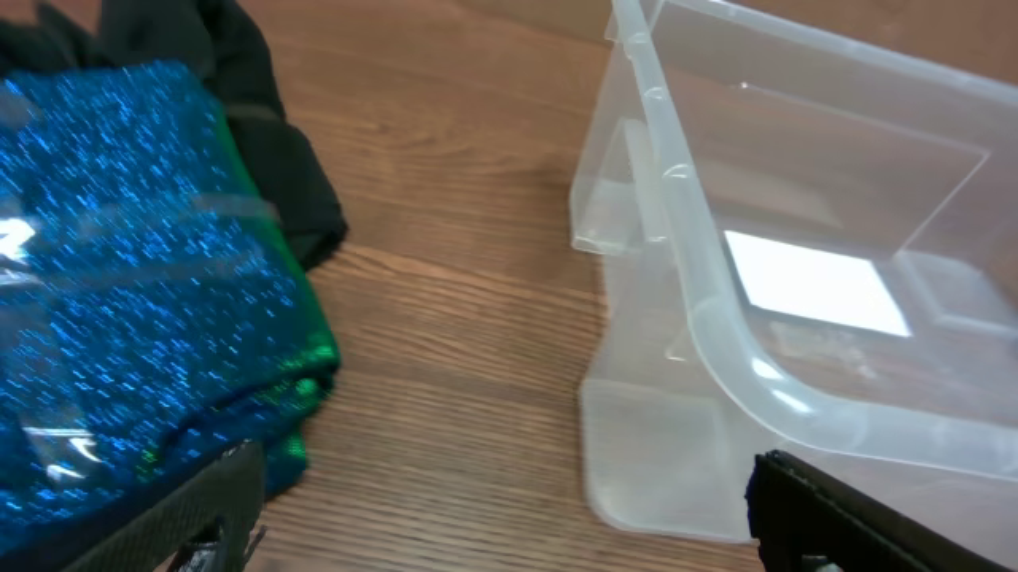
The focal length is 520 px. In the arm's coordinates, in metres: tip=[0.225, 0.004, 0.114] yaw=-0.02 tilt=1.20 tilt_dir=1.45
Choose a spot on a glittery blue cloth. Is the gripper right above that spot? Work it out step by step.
Glittery blue cloth: pixel (170, 356)
Going straight down, the gripper lands: below the picture
Offset right in the picture ≈ -0.098 m
Offset up in the picture ≈ 0.059 m
Picture right, in the arm's axes = (cos(yaw), sin(yaw)) = (cos(-0.02), sin(-0.02)) = (1.000, -0.020)
Picture up, in the arm's axes = (-sin(yaw), cos(yaw)) = (0.020, 1.000)
Move = offset right · picture right + offset up · picture up = -0.098 · (1.000, -0.020) + 0.059 · (0.020, 1.000) = (-0.097, 0.061) m
Goal = tip + move = (0.225, 0.004) + (-0.097, 0.061) = (0.128, 0.065) m
Length of the move = √((-0.097)² + 0.061²) = 0.115 m
Lined up (within 0.02 m)? 0.115 ≥ 0.02, so no
